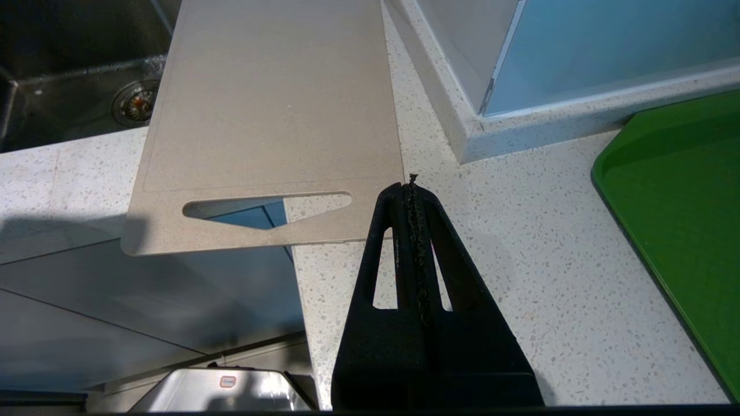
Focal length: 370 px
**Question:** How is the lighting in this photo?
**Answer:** The lighting is uneven, with the worktop fairly bright and the lower left in shadow.

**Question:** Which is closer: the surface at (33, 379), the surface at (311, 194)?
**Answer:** surface at (311, 194)

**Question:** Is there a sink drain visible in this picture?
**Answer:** Yes, there is.

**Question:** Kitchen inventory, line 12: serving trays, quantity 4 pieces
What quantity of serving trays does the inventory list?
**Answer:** The inventory lists 4 pieces.

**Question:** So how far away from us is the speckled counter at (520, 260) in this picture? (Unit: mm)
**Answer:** 311

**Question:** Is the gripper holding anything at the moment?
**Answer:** No, its black fingers don't appear to be holding any object.

